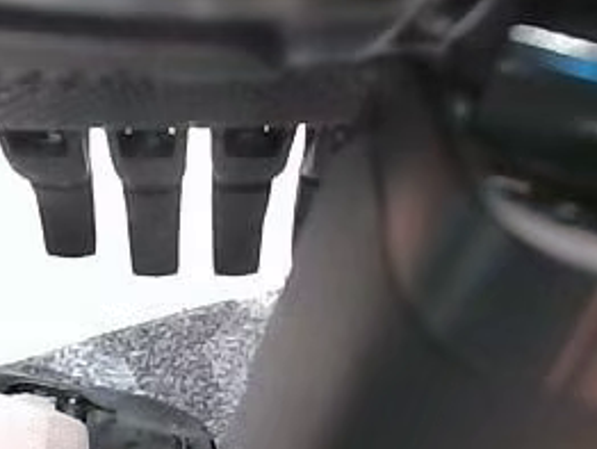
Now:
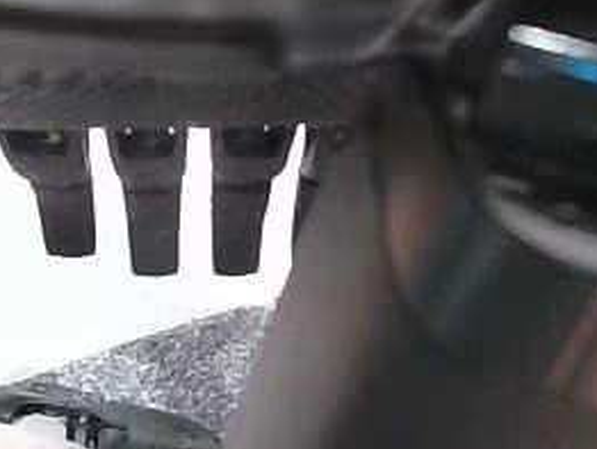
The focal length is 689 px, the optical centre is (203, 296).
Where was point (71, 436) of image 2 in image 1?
[61, 410]
